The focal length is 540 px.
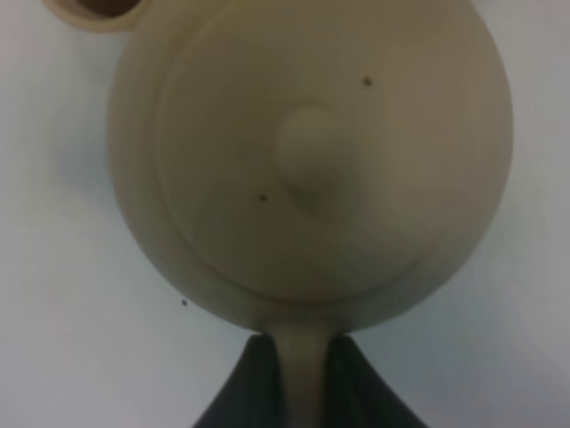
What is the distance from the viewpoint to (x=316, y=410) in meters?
0.106

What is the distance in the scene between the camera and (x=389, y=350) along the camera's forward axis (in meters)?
0.226

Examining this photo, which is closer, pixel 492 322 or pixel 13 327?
pixel 492 322

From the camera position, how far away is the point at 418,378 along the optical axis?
22.8cm

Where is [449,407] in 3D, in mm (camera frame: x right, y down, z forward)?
(67, 80, 230)

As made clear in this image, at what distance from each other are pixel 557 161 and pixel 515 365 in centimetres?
8.4

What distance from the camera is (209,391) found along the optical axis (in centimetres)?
26.9

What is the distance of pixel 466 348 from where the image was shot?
214mm

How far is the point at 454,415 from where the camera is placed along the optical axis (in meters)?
0.231

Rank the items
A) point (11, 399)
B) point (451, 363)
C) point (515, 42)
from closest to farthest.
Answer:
point (515, 42) < point (451, 363) < point (11, 399)

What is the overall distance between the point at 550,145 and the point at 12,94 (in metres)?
0.210

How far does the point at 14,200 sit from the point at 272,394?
0.209m

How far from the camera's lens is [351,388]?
9.4cm

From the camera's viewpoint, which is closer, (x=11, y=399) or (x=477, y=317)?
(x=477, y=317)

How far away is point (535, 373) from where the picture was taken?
210 mm

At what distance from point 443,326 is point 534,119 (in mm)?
87

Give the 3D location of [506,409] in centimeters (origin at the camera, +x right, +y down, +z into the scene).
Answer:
(8.8, 7.8, 22.2)

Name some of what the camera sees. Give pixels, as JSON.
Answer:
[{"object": "brown teapot", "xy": [308, 160]}]
